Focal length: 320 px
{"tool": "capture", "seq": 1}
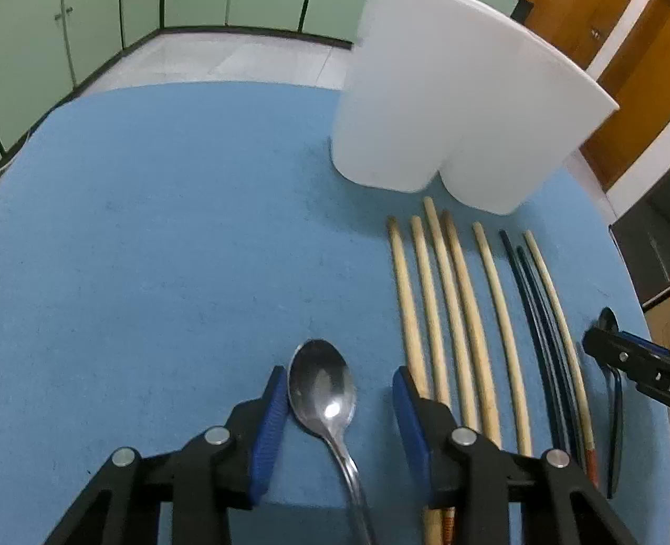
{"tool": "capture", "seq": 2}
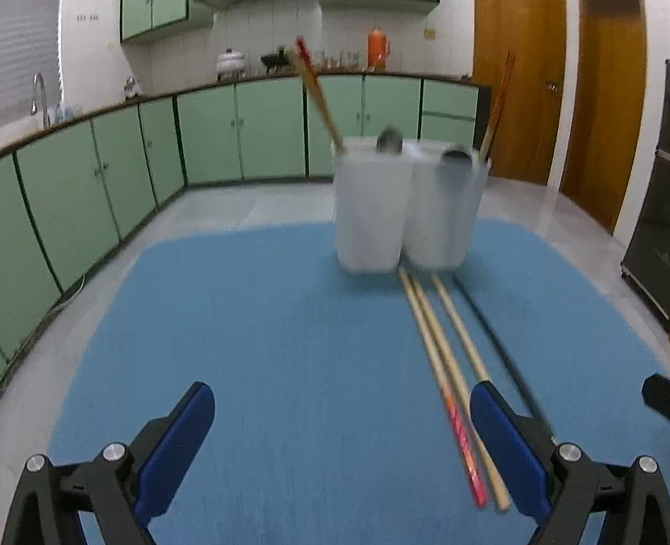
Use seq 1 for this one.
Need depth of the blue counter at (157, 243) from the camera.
Around 12.4 cm.
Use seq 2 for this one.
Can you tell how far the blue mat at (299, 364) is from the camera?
Roughly 23.1 cm from the viewpoint.
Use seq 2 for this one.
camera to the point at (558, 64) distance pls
I'd say 188.8 cm.
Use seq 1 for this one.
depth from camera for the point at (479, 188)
I'd say 17.8 cm.
